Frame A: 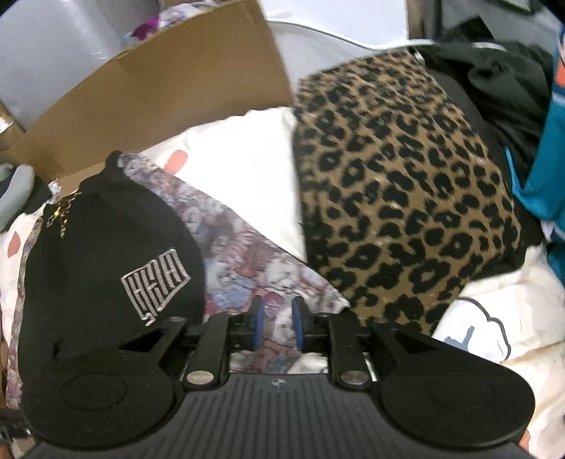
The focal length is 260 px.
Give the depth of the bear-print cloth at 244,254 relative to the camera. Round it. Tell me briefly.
10 in, roughly.
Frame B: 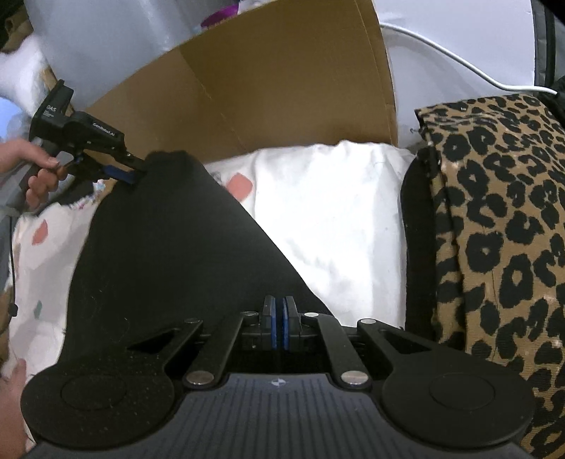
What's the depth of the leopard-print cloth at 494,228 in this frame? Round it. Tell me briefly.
About 4 in.
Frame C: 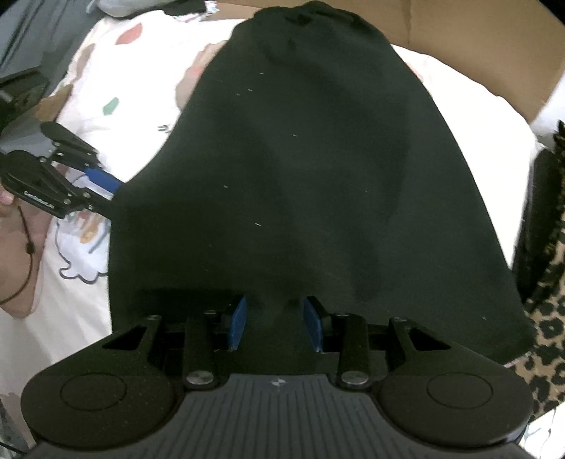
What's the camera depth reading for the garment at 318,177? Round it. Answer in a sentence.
It's about 9 in away.
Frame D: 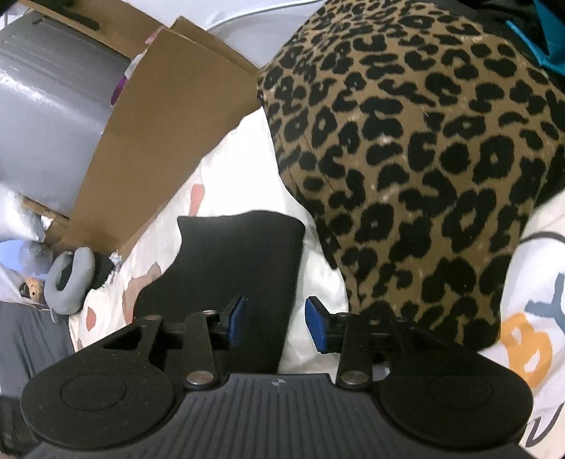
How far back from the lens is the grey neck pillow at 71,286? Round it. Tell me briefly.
Looks like 26 in.
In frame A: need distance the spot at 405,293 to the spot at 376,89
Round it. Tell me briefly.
Just about 9 in.
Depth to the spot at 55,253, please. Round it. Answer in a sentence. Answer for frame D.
The camera is 30 in from the spot at 55,253.
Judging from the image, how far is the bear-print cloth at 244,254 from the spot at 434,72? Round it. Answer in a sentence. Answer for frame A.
My estimate is 15 in.
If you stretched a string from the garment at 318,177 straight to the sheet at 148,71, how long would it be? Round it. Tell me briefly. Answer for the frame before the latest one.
Best guess: 16 in.
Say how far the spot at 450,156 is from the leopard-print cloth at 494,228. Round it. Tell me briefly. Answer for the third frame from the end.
Roughly 2 in.
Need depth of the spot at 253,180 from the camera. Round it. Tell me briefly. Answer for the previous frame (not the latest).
Around 9 in.
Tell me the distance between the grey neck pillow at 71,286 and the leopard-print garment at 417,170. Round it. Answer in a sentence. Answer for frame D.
It comes to 37 in.
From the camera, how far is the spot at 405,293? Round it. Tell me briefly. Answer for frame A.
7 in, roughly.
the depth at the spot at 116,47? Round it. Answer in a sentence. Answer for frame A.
It's 15 in away.
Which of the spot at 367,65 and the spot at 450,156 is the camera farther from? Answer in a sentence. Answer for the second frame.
I think the spot at 367,65.
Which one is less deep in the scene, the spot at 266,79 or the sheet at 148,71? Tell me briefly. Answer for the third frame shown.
Should be the spot at 266,79.
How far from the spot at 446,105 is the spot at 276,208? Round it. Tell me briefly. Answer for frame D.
Roughly 7 in in a straight line.
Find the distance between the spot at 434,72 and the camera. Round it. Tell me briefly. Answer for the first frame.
Around 11 in.
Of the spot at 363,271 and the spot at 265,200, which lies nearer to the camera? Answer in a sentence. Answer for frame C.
The spot at 363,271 is closer.
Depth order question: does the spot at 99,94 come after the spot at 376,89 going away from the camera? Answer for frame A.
yep
